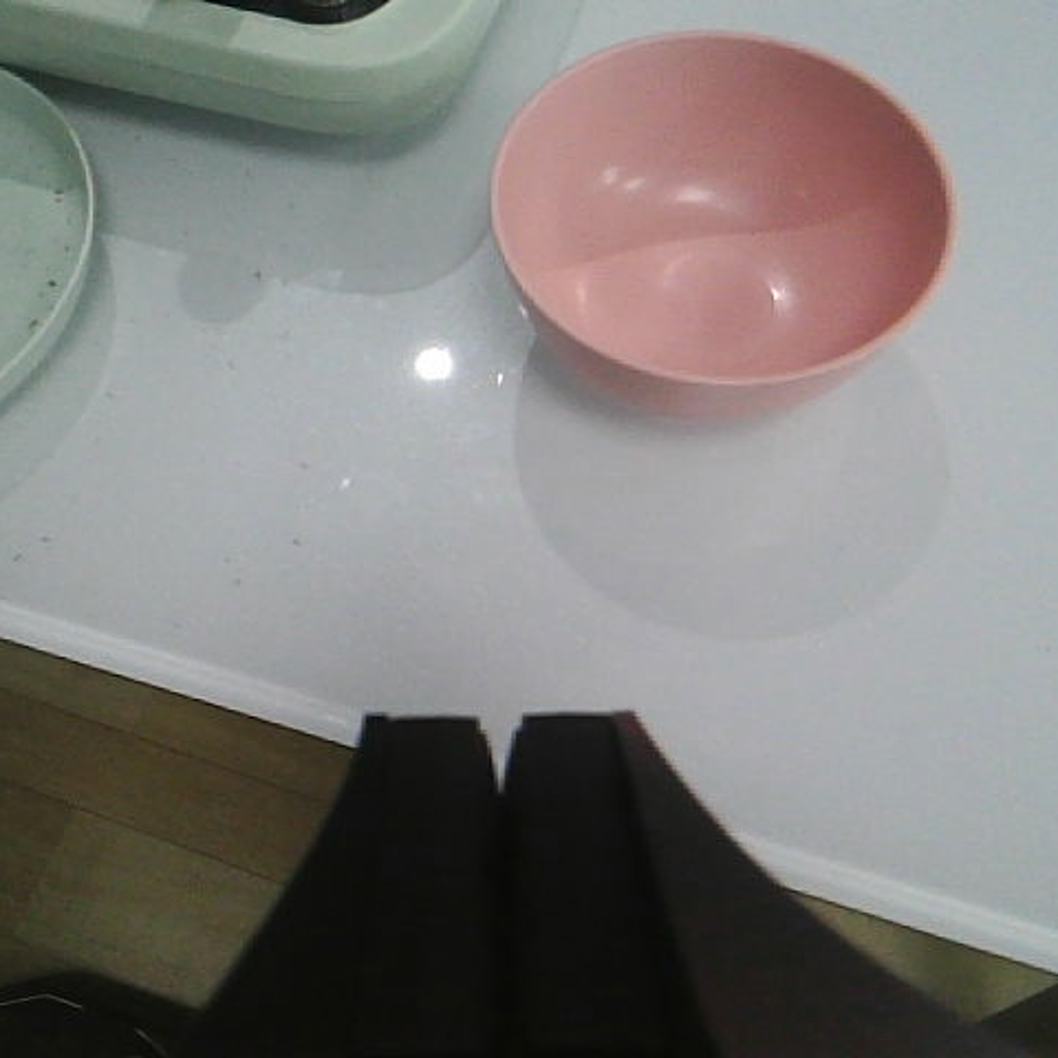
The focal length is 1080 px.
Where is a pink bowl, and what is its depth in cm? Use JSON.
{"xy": [724, 214], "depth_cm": 35.6}
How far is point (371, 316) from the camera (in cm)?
37.7
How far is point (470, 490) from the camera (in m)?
0.345
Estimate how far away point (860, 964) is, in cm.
7.1
